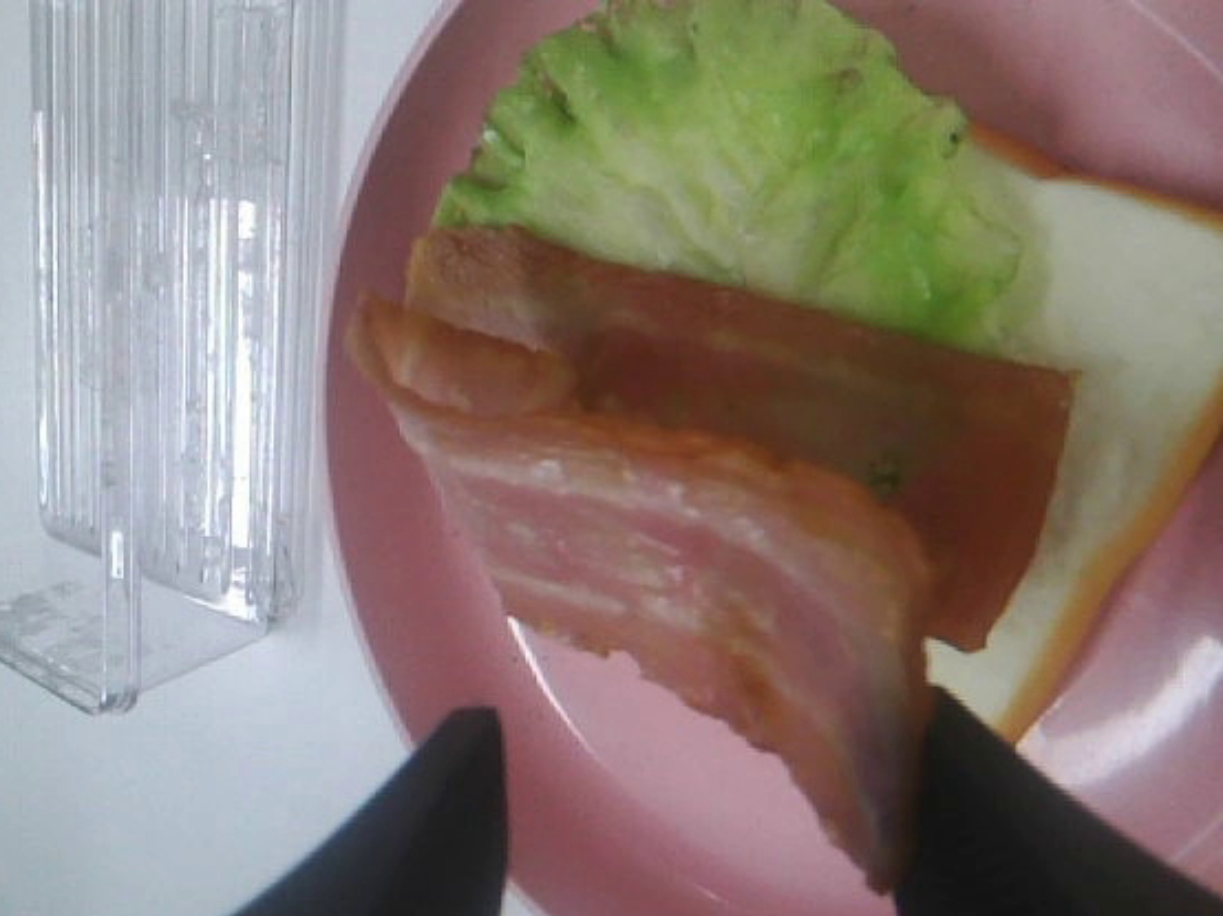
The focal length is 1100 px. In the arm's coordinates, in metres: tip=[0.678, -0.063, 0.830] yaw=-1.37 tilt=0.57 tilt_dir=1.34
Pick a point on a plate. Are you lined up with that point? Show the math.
Plate: pixel (1213, 718)
Going straight down, the gripper lands at: (913, 611)
Error right in the picture ≈ 0.048 m
Error up in the picture ≈ -0.009 m
Picture right, in the arm's axes = (cos(yaw), sin(yaw)) = (cos(-1.37), sin(-1.37)) = (0.199, -0.980)
Picture up, in the arm's axes = (-sin(yaw), cos(yaw)) = (0.980, 0.199)
Move = error right × picture right + error up × picture up = 0.048 × (0.199, -0.980) + (-0.009) × (0.980, 0.199) = (0.001, -0.049) m
New position = tip + move = (0.678, -0.063) + (0.001, -0.049) = (0.679, -0.112) m
Distance to move = √(0.001² + (-0.049)²) = 0.049 m
Lined up (within 0.02 m)? 0.049 ≥ 0.02, so no
